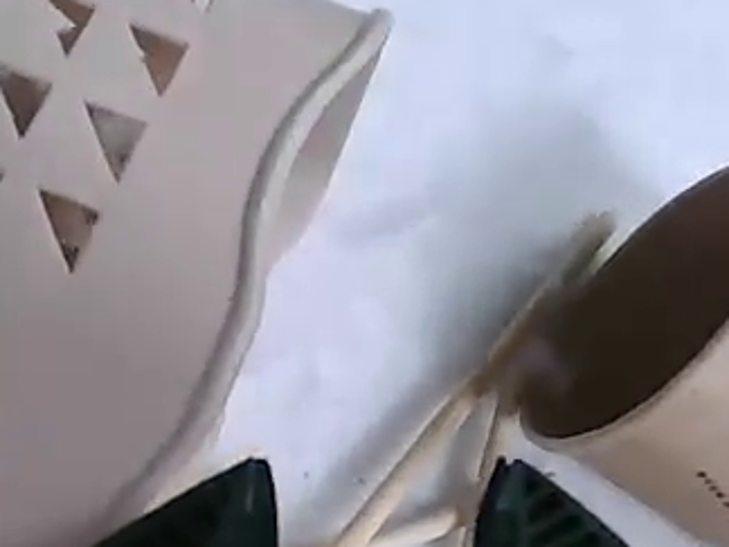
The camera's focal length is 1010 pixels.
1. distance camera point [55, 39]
Roughly 15 cm.
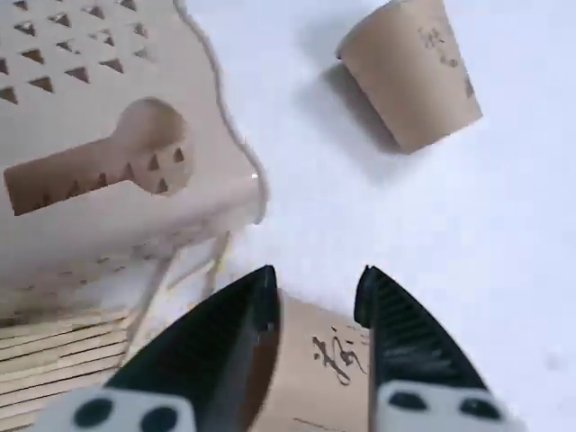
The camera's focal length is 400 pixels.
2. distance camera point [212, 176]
Roughly 18 cm.
